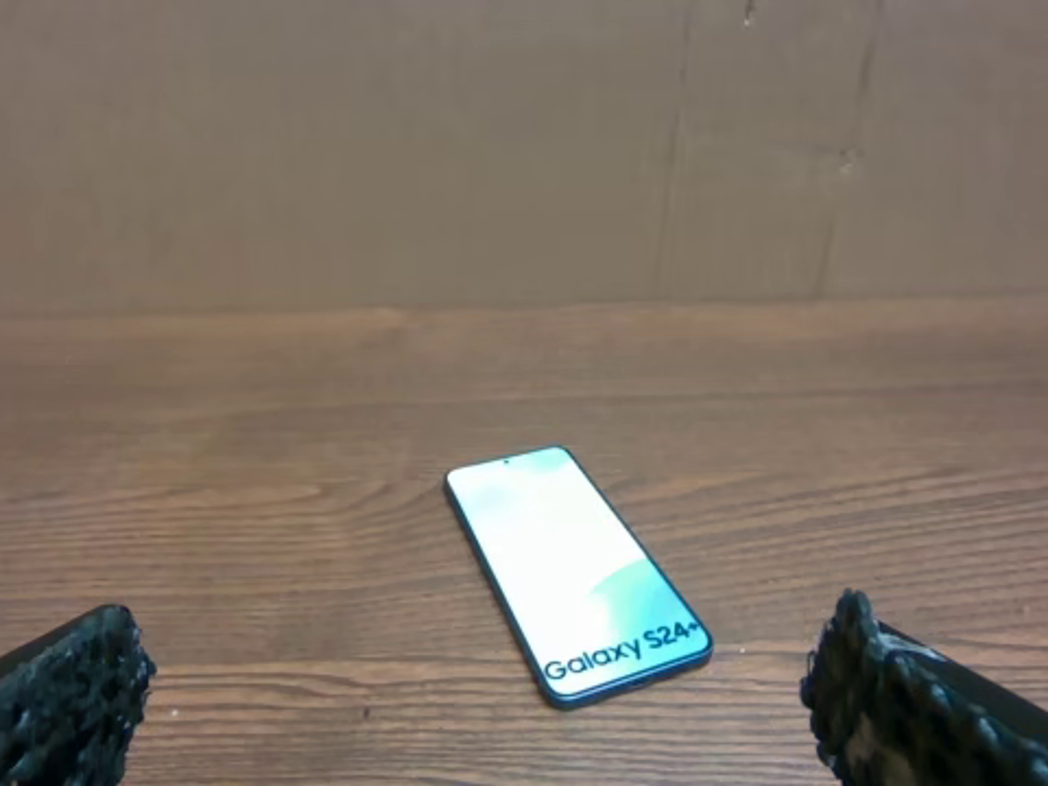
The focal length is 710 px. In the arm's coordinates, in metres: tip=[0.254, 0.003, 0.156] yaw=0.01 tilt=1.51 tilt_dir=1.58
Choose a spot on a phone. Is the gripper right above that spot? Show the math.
Phone: pixel (612, 634)
Spot straight below the gripper: below the picture
Error right in the picture: about 0.051 m
Error up in the picture: about 0.143 m
Picture right, in the arm's axes = (cos(yaw), sin(yaw)) = (cos(0.01), sin(0.01)) = (1.000, 0.010)
Picture up, in the arm's axes = (-sin(yaw), cos(yaw)) = (-0.010, 1.000)
Move = error right * picture right + error up * picture up = 0.051 * (1.000, 0.010) + 0.143 * (-0.010, 1.000) = (0.050, 0.144) m
Target = tip + move = (0.254, 0.003) + (0.050, 0.144) = (0.304, 0.147) m
Distance to move = sqrt(0.050^2 + 0.144^2) = 0.152 m
Lined up (within 0.02 m)? 0.152 >= 0.02, so no
